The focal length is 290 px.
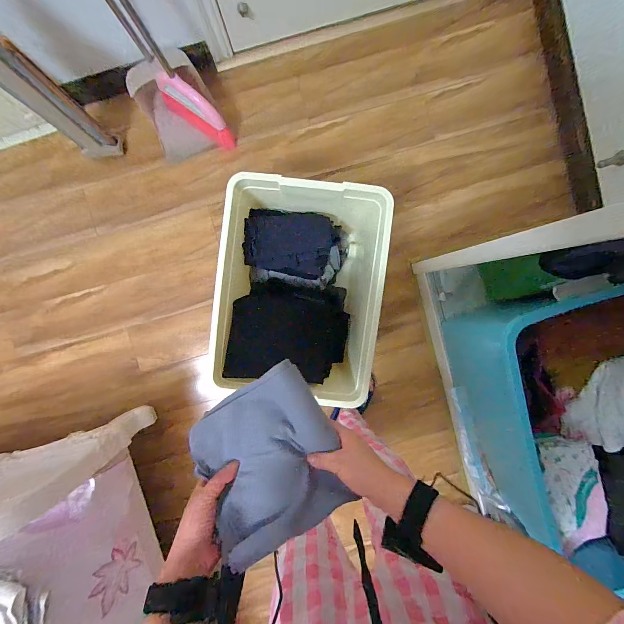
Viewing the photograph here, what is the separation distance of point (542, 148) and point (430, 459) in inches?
44.51

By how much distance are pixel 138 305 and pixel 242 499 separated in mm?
1003

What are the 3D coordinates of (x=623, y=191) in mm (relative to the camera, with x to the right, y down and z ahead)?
(935, -360, 876)

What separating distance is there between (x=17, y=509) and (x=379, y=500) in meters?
0.77

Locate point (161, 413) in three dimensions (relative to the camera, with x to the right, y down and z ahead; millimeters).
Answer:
(-556, 374, 1081)

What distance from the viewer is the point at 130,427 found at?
920 mm

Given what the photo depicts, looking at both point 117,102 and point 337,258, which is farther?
point 117,102

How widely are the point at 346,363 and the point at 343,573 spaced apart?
0.50 metres

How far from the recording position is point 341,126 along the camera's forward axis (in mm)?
1069

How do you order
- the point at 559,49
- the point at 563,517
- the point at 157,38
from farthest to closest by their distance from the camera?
the point at 559,49
the point at 157,38
the point at 563,517

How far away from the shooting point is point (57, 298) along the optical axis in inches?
43.49

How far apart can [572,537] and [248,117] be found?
1564 mm

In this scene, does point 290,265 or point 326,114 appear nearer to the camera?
point 290,265

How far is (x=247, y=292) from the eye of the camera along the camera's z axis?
2.814 ft

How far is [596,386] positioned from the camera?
0.63 metres

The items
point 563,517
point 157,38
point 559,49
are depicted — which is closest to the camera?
point 563,517

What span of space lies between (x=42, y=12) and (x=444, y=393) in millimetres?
1654

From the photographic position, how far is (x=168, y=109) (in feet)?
3.27

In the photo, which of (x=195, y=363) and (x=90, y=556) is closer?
(x=90, y=556)

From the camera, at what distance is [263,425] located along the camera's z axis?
1.329 ft

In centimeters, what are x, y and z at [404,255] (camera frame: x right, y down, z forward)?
(33.0, -20.0, 104.2)

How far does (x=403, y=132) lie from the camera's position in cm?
107.5

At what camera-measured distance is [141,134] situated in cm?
99.9
